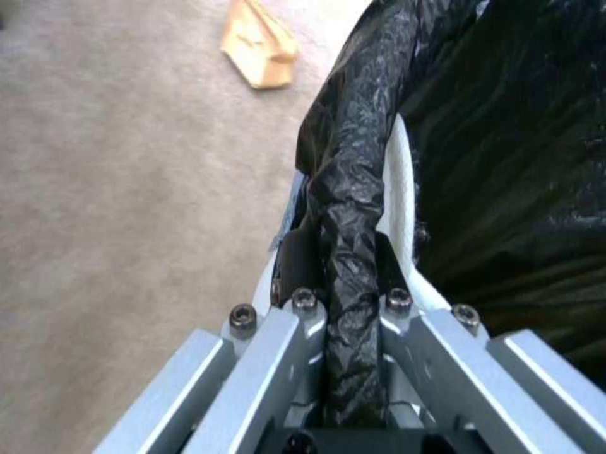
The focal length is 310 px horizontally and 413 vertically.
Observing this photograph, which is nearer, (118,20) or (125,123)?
(125,123)

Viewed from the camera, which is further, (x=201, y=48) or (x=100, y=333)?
(x=201, y=48)

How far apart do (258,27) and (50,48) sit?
1.144 feet

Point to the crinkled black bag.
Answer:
[350, 208]

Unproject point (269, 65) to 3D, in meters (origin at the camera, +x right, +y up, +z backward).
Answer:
(-0.064, 0.238, -0.609)

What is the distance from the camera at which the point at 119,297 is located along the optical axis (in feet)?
1.317

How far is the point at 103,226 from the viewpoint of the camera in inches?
16.80

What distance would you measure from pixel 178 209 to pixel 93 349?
0.180 m

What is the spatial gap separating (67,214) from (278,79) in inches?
16.07

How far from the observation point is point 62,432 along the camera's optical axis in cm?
33.3

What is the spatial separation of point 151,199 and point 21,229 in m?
0.152

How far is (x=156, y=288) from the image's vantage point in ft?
1.387

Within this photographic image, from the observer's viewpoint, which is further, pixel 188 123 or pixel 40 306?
pixel 188 123

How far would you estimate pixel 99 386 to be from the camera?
1.180 feet

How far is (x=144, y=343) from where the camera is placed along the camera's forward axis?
0.393 meters

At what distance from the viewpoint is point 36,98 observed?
0.457 metres

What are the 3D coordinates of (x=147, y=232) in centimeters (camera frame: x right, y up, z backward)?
(-22.3, -0.7, -44.6)

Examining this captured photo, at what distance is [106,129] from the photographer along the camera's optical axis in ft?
1.577
